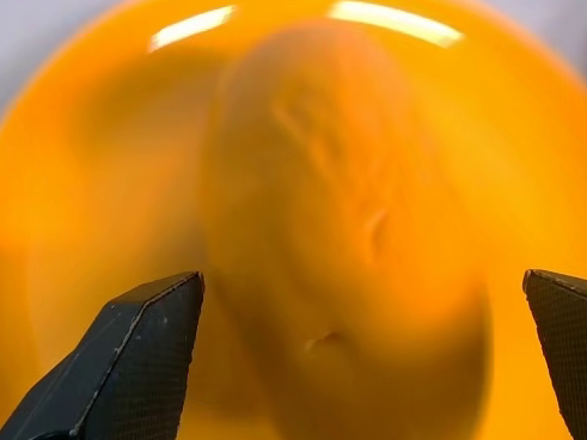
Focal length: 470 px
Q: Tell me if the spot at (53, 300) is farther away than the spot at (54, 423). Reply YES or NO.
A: YES
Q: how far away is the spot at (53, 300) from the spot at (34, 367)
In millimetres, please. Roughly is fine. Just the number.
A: 18
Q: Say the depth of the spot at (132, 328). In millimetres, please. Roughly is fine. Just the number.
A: 71
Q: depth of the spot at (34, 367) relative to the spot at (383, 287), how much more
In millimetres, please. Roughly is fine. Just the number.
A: 37
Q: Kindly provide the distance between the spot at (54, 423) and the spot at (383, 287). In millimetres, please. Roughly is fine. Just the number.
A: 53
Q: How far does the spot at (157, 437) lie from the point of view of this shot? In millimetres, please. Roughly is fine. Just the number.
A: 76
